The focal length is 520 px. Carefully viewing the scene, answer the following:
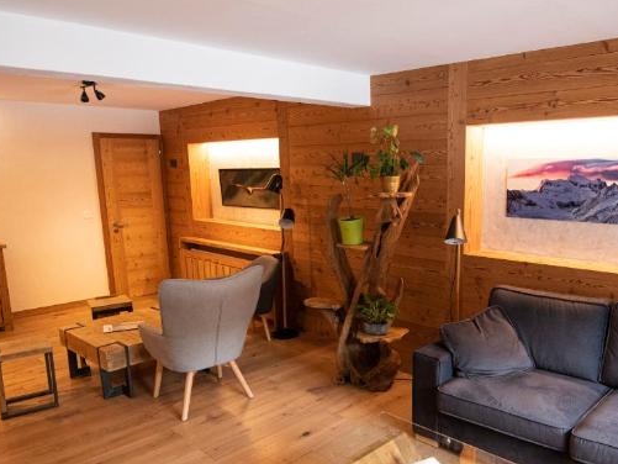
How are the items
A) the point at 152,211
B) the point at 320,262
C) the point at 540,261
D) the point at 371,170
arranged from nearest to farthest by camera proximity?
the point at 540,261 < the point at 371,170 < the point at 320,262 < the point at 152,211

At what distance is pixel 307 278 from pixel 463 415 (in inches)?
105

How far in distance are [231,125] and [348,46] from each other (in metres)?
2.76

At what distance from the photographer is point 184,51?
329 cm

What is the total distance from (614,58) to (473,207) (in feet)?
4.26

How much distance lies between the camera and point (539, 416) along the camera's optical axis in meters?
2.27

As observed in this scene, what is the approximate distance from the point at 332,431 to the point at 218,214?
3990mm

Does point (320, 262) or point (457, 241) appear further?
point (320, 262)

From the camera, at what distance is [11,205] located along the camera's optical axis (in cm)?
605

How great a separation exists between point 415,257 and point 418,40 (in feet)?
5.34

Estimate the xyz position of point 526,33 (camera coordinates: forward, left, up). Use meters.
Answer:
(2.79, -1.21, 1.08)

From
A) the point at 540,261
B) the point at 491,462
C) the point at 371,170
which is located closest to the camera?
the point at 491,462

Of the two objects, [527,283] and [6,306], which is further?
[6,306]

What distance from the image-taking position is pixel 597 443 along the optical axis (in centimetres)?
203

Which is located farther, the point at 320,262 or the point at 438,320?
the point at 320,262

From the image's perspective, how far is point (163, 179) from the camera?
705 centimetres

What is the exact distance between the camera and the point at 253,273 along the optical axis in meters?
3.56

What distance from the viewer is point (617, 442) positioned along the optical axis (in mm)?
1989

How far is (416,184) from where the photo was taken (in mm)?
3618

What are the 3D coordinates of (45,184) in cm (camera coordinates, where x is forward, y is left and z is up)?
(625, 283, 48)

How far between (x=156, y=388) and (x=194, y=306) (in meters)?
0.88

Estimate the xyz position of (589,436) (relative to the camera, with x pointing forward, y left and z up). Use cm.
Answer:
(206, -124, -90)

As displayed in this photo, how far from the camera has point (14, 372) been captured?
4.44 m
